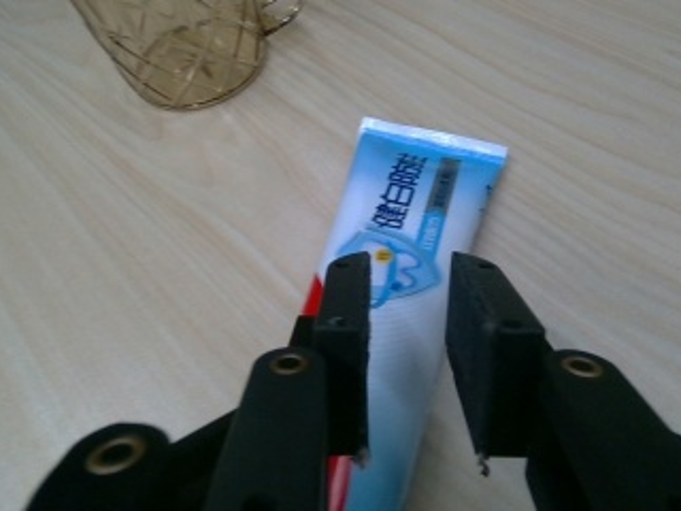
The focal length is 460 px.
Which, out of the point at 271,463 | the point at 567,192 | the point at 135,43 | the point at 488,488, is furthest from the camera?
the point at 135,43

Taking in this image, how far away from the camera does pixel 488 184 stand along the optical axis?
171 mm

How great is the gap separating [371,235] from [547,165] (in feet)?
0.254

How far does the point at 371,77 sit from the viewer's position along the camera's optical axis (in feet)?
0.708

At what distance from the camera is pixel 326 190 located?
18.7cm

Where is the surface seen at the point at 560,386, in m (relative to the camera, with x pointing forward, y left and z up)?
(0.063, -0.031, -0.018)

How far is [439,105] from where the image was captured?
20.1 cm

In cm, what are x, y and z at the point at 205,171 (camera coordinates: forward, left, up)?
(20.2, 5.8, 3.6)

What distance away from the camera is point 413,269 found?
0.155 m

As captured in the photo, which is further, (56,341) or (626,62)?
(626,62)

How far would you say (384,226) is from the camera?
16.5cm

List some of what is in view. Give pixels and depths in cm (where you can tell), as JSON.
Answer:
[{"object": "amber glass mug", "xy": [184, 50]}, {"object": "toothpaste tube", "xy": [403, 256], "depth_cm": 15.8}]

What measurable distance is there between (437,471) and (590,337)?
64mm

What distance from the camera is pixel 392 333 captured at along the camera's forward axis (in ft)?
0.465

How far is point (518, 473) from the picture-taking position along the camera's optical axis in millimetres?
129

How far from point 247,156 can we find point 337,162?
0.131ft

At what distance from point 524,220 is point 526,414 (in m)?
0.109

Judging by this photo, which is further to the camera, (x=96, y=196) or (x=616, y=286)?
(x=96, y=196)
